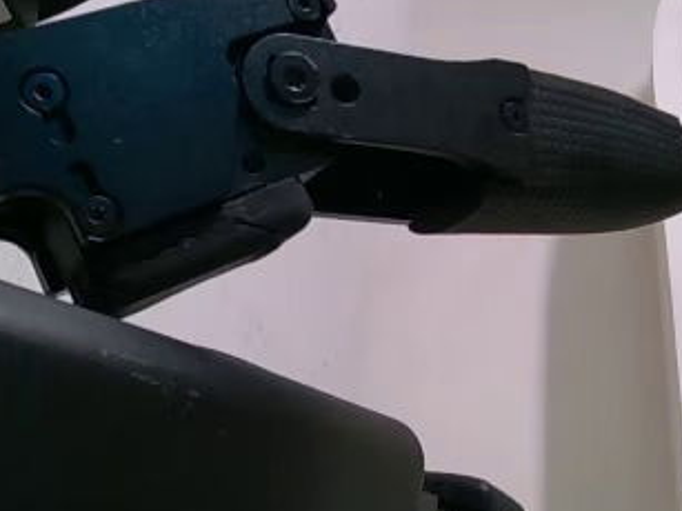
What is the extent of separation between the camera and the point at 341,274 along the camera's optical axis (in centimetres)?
66.4

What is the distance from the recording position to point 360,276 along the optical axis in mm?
707

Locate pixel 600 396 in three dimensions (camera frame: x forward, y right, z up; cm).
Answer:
(90.6, 26.8, -14.5)

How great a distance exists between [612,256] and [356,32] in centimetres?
44.7

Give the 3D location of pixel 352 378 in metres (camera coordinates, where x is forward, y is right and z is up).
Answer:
(0.686, 0.009, -0.095)

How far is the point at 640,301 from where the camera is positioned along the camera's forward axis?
3.116 feet

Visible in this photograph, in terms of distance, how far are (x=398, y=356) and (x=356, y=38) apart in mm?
410

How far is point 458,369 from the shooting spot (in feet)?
3.167

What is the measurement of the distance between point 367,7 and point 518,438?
0.462 m

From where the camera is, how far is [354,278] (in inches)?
27.34

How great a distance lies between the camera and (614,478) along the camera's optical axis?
0.858m

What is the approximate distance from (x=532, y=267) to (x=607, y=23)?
396mm

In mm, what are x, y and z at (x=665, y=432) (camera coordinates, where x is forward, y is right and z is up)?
(867, 321, -174)

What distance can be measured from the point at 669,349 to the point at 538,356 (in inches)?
9.62

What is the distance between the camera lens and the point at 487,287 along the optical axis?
1012 mm

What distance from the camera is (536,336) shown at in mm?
962

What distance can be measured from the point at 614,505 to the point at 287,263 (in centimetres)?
46.9

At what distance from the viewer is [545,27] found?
1199mm
